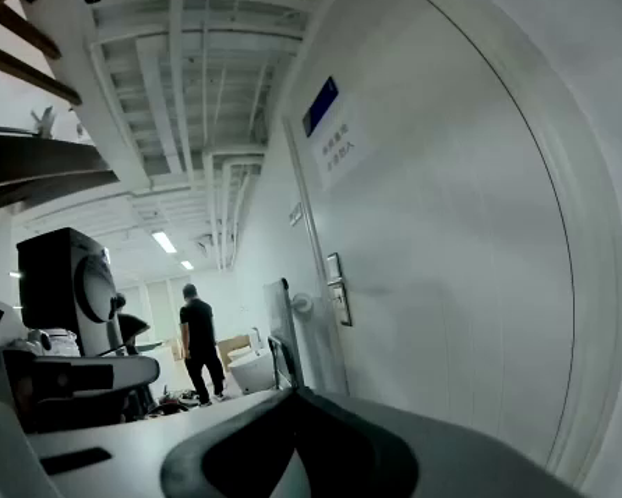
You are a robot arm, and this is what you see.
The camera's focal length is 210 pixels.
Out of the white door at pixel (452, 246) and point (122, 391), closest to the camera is point (122, 391).
